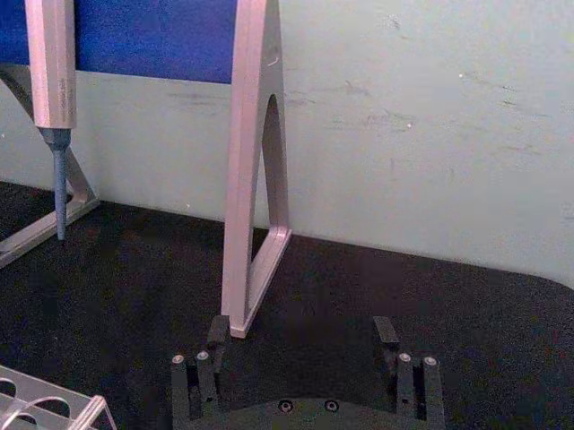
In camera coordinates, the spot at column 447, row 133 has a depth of 35.8 cm.
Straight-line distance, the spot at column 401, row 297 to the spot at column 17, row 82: 45.9 cm.
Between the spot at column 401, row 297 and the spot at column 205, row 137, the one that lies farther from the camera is the spot at column 205, row 137.
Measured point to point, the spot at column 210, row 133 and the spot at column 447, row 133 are 26.6 cm apart.
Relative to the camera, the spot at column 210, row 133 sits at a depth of 43.0 cm.
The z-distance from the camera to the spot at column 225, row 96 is 40.4 cm.
